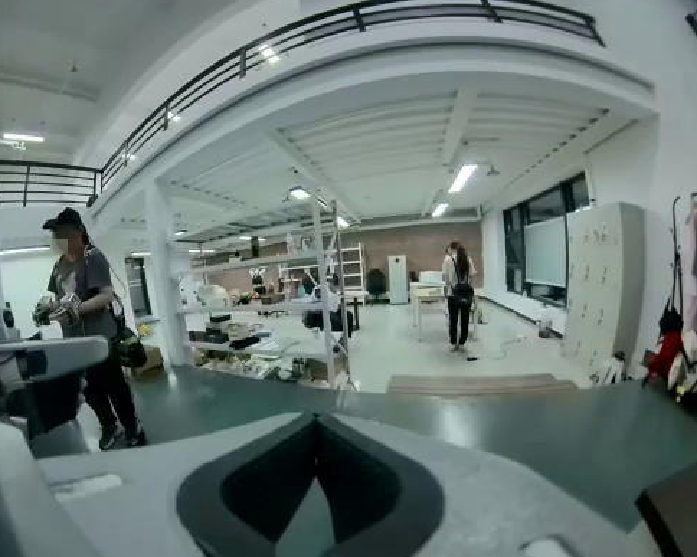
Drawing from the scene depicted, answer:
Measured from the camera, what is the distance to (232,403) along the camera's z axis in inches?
55.90

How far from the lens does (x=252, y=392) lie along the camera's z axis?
1614 millimetres

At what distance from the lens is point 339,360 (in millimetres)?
2227

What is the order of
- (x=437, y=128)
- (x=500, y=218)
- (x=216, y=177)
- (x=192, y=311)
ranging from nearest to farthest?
(x=192, y=311) < (x=437, y=128) < (x=216, y=177) < (x=500, y=218)

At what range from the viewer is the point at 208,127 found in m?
1.696

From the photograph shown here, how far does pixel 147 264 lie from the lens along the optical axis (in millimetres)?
5308

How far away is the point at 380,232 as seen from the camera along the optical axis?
6508 millimetres

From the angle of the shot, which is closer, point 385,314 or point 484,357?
point 484,357

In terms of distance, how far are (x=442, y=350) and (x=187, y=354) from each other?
3.571 meters

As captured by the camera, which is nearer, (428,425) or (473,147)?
(428,425)

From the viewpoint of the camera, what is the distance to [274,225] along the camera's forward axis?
2.399 meters

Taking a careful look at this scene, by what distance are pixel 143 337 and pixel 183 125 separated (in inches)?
219.46

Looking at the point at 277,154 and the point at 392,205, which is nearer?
the point at 277,154

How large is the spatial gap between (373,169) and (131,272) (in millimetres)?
7425

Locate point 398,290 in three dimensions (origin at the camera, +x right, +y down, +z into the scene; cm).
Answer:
(146.6, 32.7, 644.6)

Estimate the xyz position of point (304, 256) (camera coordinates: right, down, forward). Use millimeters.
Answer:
(-341, -173, 1693)

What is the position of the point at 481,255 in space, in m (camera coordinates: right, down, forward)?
(3.799, -0.712, 5.921)

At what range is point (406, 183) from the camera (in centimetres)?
429.7

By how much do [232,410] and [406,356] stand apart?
7.911 feet

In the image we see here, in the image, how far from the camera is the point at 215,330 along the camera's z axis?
2.331m

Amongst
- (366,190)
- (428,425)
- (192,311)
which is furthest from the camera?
(366,190)

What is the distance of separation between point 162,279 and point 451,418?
10.163 feet

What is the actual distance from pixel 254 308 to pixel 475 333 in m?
3.478
